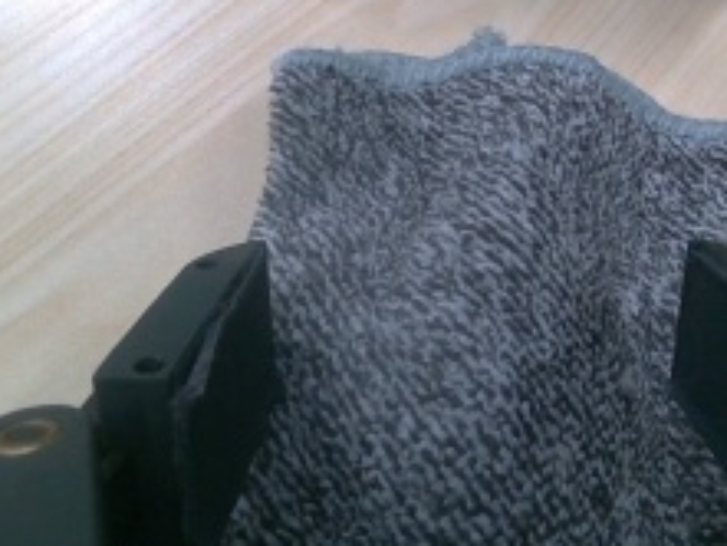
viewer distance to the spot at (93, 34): 0.19 metres
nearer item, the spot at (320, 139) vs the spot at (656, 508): The spot at (656, 508)
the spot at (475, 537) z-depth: 0.09 metres
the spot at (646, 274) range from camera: 0.11 metres
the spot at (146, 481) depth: 0.07 metres
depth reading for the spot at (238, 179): 0.17 metres
